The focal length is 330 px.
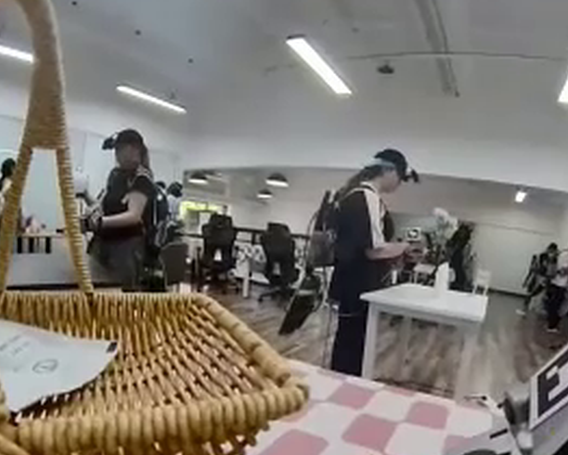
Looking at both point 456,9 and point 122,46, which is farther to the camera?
point 122,46

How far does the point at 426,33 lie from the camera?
314.9cm

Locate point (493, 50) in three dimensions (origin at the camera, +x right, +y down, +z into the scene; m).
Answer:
(2.190, -2.161, 3.119)

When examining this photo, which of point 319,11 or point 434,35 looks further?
point 319,11

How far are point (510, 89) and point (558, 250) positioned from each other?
240.2cm

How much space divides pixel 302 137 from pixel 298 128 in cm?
16.6

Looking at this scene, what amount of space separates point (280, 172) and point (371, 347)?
4512 millimetres

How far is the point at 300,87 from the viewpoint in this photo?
5.35m

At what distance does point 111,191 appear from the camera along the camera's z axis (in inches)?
83.98

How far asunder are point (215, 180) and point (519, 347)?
18.651 feet

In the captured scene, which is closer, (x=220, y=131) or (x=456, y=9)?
(x=456, y=9)

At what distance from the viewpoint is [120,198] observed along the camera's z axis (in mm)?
2115

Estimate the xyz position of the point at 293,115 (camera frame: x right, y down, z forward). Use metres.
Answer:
(0.111, -1.809, 5.405)

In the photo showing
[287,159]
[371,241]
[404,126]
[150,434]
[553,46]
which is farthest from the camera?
[287,159]

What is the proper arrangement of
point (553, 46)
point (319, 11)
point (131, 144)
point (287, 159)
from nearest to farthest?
point (131, 144)
point (553, 46)
point (319, 11)
point (287, 159)

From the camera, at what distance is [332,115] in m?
5.12

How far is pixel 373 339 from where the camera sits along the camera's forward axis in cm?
146.6

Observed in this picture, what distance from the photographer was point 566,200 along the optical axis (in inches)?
144.55

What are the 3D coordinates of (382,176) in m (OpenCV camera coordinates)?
(0.504, -0.281, 1.683)

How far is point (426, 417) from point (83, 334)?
0.46m

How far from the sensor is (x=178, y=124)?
20.207ft

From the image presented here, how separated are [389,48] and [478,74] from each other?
1.20 meters

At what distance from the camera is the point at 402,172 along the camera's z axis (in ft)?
5.58
